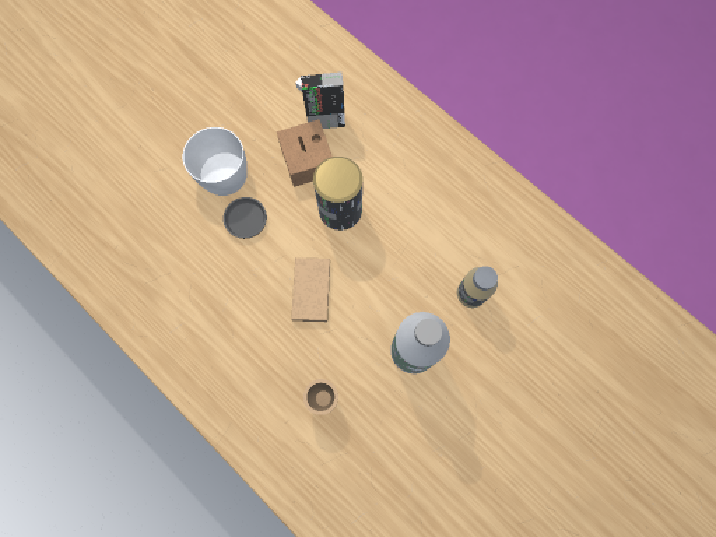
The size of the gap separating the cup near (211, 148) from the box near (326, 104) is 4.2 inches.
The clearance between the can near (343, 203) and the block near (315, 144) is 1.1 inches.
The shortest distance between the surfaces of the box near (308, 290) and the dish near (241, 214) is 2.7 inches.
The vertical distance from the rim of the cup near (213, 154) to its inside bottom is 2.6 inches.
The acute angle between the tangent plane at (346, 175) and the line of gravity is 90°.
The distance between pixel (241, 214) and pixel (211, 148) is 4.4 inches.
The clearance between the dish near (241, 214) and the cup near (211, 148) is 0.5 inches.
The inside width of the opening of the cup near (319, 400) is 1.4 inches.
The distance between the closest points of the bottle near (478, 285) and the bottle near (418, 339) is 2.6 inches.
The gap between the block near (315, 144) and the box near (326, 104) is 0.3 inches.
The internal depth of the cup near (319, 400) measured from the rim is 2.2 inches.
